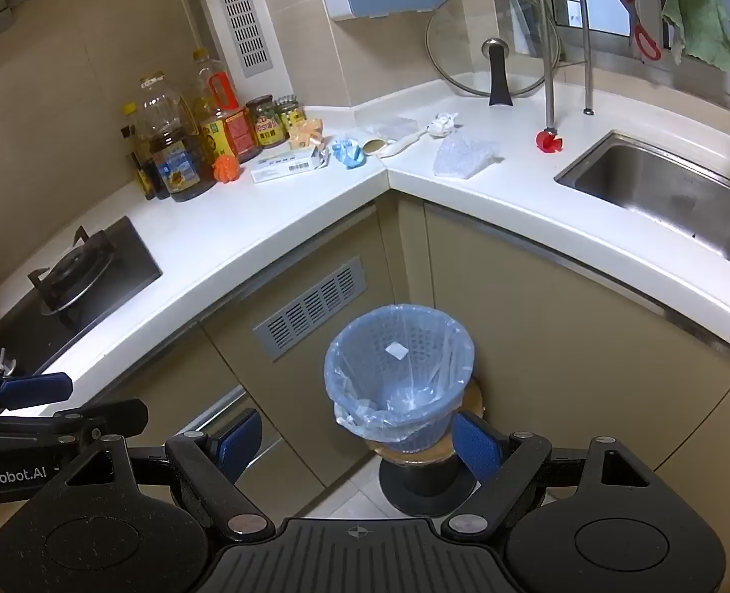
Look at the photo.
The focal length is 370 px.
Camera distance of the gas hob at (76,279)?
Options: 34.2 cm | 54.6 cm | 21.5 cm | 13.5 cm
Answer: 54.6 cm
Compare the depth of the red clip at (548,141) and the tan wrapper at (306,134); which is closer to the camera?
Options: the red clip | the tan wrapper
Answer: the red clip
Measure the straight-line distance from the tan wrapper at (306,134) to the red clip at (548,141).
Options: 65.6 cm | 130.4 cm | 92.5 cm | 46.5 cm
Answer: 46.5 cm
